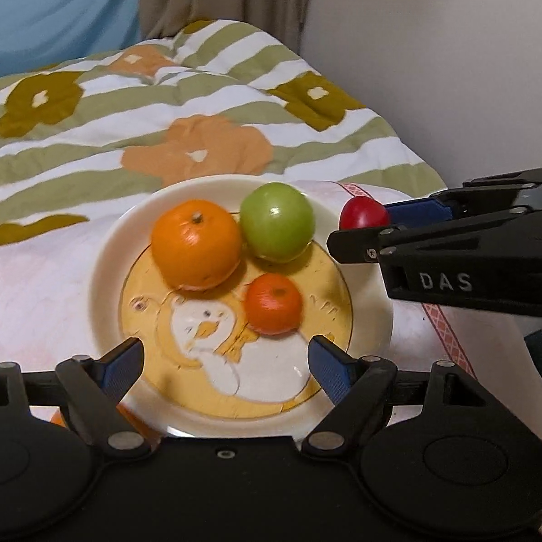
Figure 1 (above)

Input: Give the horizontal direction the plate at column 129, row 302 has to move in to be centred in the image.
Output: right
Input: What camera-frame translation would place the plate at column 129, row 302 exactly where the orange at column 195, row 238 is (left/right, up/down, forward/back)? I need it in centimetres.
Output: right by 4.8 cm, then up by 4.2 cm, then back by 2.1 cm
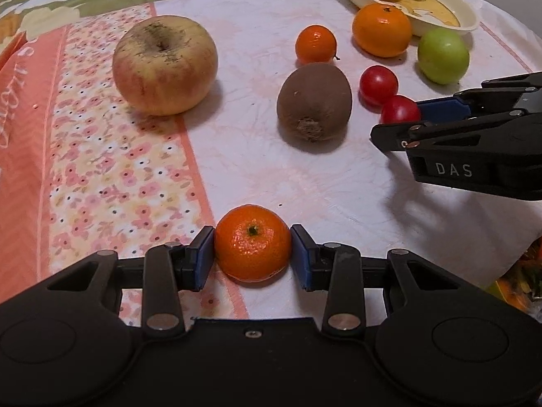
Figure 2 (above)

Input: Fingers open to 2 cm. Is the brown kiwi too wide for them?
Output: yes
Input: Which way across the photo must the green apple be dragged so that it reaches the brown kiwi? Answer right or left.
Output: left
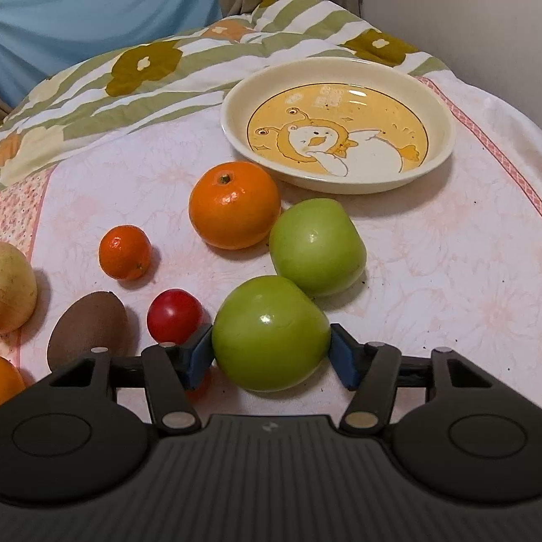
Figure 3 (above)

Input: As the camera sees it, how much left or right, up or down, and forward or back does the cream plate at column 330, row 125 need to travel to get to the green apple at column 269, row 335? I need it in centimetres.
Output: left by 5.5 cm, then down by 14.8 cm, then back by 14.2 cm
